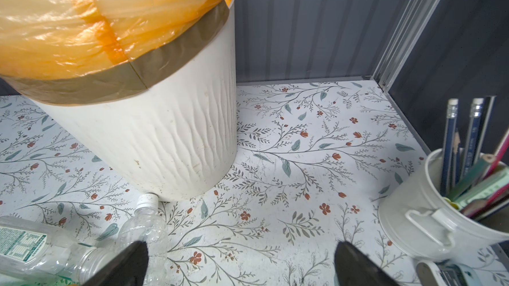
<question>If this photo were flipped vertically, which side would the pencil cup at column 427, row 228 be on, left or right?</question>
<answer>Right.</answer>
<question>Which direction, left or right, in the camera's frame, would you tell someone to slide the pencil cup at column 427, row 228 so it sits level with the gripper side to side?</question>
<answer>Left.</answer>
